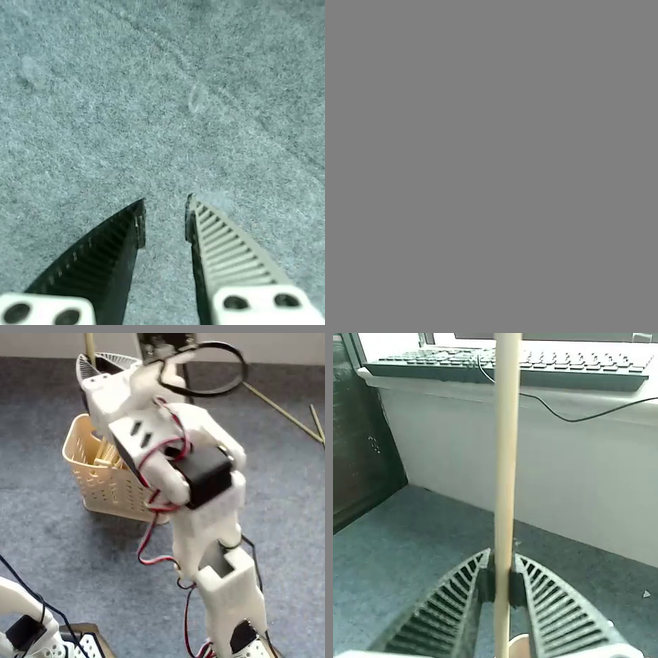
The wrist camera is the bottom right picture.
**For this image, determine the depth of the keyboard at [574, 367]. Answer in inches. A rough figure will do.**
16

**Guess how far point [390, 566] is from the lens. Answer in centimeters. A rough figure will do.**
59

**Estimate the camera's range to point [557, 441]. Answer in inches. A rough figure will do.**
19

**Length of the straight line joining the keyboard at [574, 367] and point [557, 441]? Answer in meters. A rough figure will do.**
0.11

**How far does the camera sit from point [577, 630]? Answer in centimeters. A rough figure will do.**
8

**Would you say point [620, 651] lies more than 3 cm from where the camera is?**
Yes.

